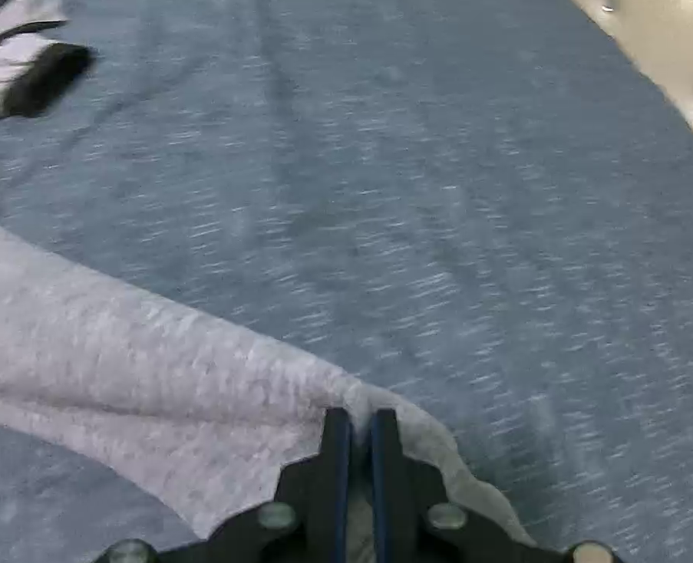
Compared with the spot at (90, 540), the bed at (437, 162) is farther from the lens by 141 millimetres.
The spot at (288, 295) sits 255 millimetres from the camera.
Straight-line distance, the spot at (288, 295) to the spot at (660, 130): 386 millimetres.
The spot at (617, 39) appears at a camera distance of 454 millimetres.
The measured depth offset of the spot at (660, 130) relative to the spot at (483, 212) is 70 millimetres.
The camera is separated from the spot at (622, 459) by 221 millimetres.
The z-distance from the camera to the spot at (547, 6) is 462 millimetres.
